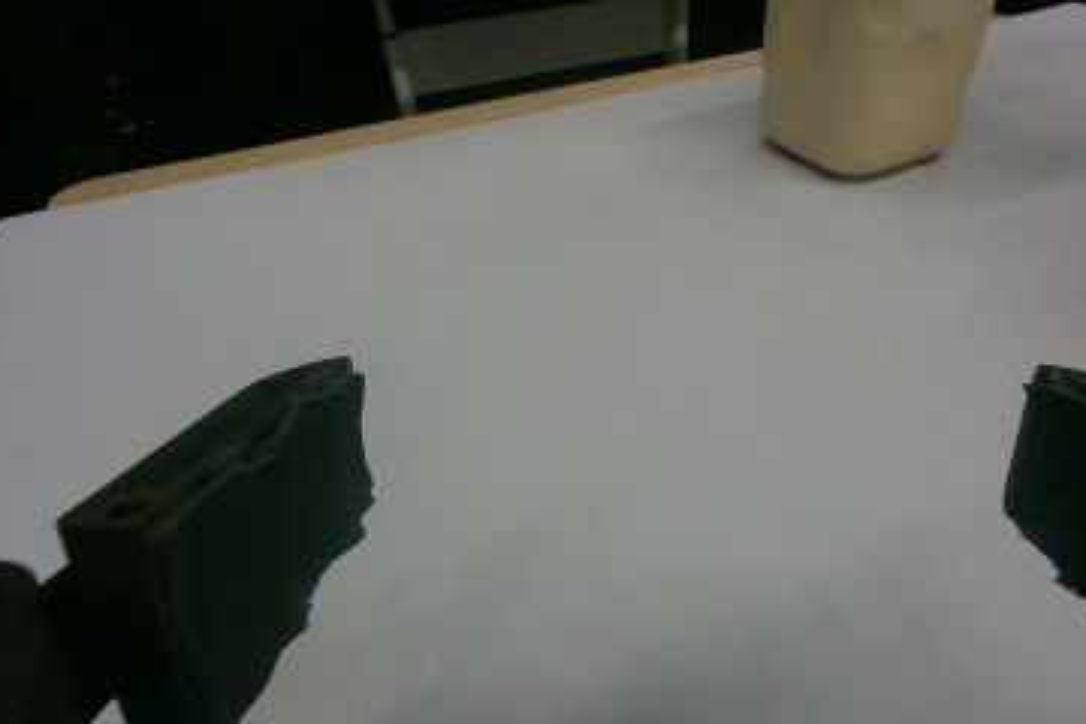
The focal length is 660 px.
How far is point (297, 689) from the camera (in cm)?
14.7
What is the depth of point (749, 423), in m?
0.204
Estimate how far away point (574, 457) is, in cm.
19.7
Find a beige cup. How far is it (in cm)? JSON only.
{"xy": [870, 58], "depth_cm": 28.5}
